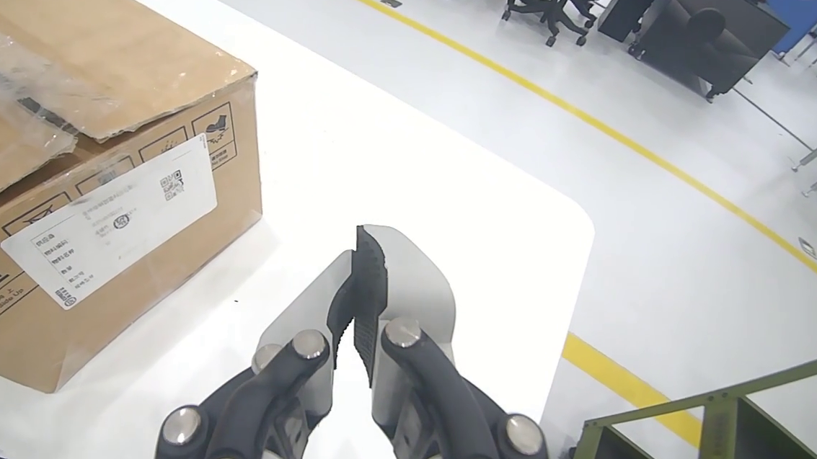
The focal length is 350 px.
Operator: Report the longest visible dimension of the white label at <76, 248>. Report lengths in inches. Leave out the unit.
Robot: 5.0
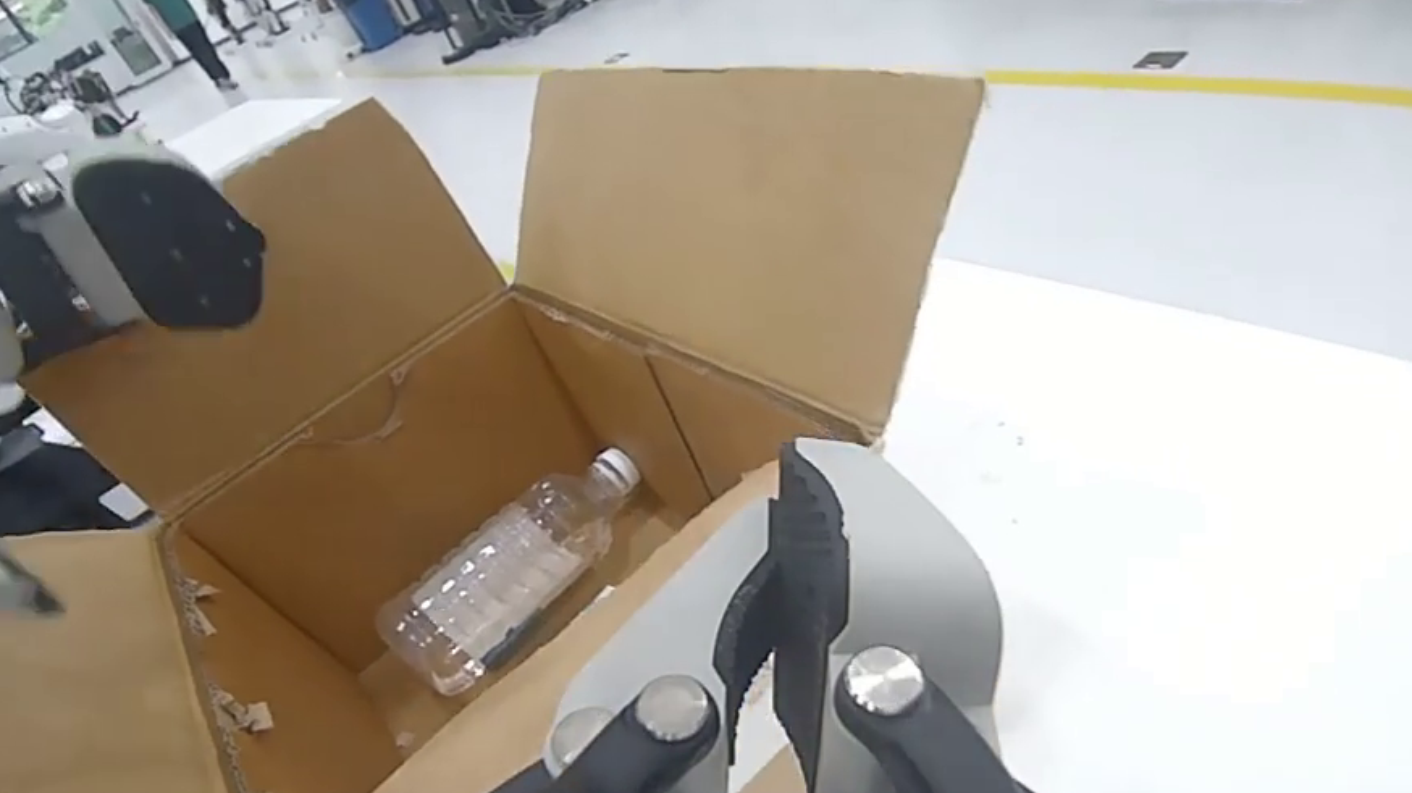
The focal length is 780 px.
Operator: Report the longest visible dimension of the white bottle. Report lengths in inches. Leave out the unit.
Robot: 6.9
